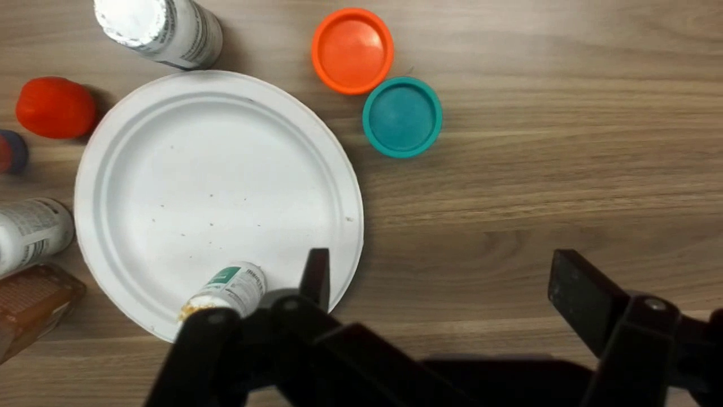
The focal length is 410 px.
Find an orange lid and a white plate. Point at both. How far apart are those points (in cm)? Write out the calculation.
Orange lid: at (352, 46), depth ≈ 25.7 cm
White plate: at (217, 184), depth ≈ 32.6 cm
Difference in the image plane ≈ 13.6 cm
Depth difference = 32.6 − 25.7 = 6.9 cm
Straight-line distance = √(difference in the image plane² + depth difference²) = √(13.6² + 6.9²) = 15.3 cm
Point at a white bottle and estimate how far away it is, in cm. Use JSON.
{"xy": [166, 29], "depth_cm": 22.9}
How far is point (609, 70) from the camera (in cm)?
30.7
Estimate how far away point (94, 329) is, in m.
0.355
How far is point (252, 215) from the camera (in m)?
0.331
